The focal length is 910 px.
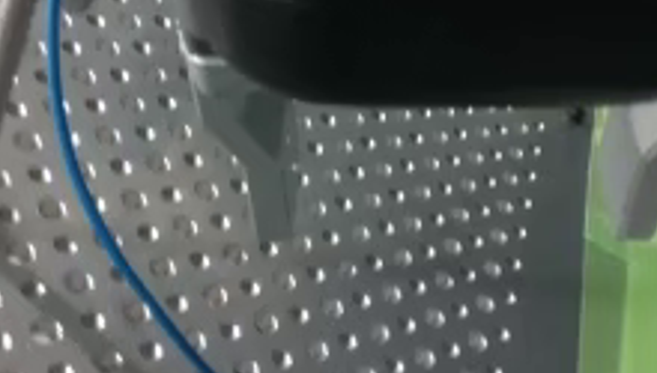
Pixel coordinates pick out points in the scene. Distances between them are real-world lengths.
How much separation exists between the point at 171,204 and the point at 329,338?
2.93 inches

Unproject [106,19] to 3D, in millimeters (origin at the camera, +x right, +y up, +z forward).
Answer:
(-89, 67, 369)

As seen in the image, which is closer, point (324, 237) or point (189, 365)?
point (189, 365)

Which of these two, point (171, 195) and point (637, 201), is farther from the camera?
point (171, 195)

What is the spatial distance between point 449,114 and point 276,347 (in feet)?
0.551

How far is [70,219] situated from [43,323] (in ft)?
0.130

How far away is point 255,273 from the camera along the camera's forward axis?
32.7 cm

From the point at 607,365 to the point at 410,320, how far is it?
9.5 centimetres

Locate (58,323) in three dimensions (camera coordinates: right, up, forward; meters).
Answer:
(-0.082, -0.042, 0.285)

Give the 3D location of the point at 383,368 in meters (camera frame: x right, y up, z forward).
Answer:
(0.020, -0.066, 0.327)

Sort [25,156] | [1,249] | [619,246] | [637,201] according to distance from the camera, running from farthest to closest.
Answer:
[619,246], [25,156], [1,249], [637,201]

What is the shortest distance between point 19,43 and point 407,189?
19.5 centimetres

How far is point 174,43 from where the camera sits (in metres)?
0.379

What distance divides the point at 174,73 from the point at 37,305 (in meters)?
0.120

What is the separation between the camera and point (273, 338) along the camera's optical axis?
31.4cm

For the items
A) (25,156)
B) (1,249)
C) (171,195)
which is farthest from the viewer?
(171,195)

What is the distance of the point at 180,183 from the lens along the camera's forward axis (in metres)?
0.337

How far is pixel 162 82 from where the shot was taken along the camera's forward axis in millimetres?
363

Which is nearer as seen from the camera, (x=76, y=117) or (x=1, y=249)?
(x=1, y=249)

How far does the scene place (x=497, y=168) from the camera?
42.3 cm

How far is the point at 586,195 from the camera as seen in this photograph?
1.446 ft

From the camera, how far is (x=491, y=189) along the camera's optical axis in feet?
1.350

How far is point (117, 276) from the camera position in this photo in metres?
0.303
